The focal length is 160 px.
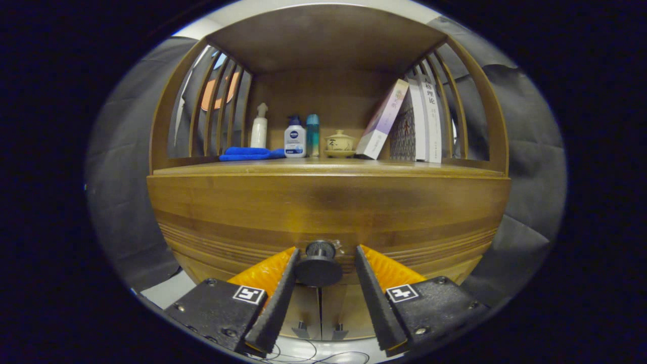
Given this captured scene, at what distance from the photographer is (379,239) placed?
0.465 feet

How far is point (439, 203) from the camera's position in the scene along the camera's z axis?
136mm

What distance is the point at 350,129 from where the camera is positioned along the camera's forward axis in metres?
0.484

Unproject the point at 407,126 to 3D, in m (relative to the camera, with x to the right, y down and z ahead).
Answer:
(0.192, -0.162, 0.339)

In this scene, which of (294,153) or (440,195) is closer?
(440,195)

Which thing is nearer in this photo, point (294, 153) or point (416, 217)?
point (416, 217)

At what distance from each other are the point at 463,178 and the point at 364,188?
11.6 cm

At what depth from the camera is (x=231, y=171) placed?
135 mm

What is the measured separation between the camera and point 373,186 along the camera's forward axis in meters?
0.134

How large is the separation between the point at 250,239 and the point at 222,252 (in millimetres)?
55

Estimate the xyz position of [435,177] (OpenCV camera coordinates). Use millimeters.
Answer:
(101, -8, 131)

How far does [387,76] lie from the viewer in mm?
429

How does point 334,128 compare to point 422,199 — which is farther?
point 334,128

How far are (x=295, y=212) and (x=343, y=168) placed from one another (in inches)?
2.37

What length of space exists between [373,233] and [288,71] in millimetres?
643

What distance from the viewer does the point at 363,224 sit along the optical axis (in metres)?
0.140

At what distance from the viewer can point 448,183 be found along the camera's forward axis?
132mm
